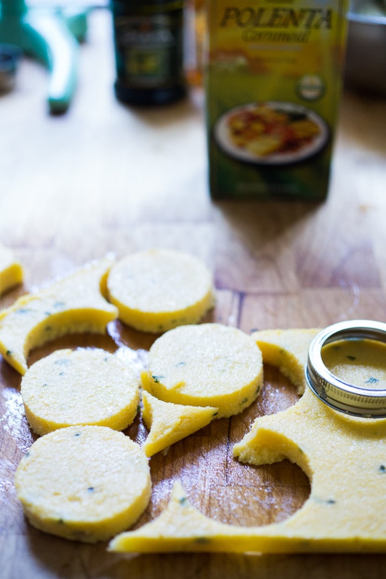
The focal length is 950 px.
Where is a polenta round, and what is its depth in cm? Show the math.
Location: (83, 483)
Endpoints: (16, 485), (150, 480)
Size in the image = √((150 − 16)² + (485 − 480)²) = 134 px
Physical size ≈ 7.2 cm
Distance = focal length × physical size / size in the image = 950 × 7.2 / 134 = 51.0 cm
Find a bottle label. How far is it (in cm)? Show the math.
Location: (148, 50)
Endpoints: (146, 15), (151, 87)
Size in the image = √((151 − 146)² + (87 − 15)²) = 72 px
Physical size ≈ 6.6 cm
Distance = focal length × physical size / size in the image = 950 × 6.6 / 72 = 87.1 cm
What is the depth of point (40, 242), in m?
0.715
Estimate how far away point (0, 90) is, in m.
0.962
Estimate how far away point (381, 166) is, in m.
0.816
